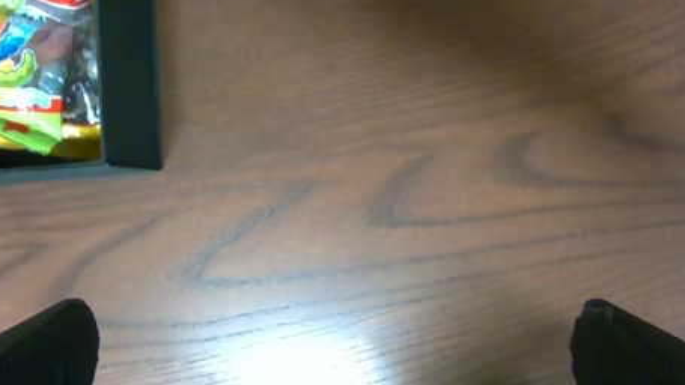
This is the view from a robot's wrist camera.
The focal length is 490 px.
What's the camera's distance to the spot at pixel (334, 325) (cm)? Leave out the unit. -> 34.2
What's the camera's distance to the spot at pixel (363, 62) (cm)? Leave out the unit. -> 34.1
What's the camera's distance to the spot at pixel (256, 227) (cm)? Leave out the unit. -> 34.2
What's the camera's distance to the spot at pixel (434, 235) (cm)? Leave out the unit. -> 34.1
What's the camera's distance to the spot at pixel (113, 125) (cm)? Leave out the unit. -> 27.3
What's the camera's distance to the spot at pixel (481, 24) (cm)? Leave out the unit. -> 34.1
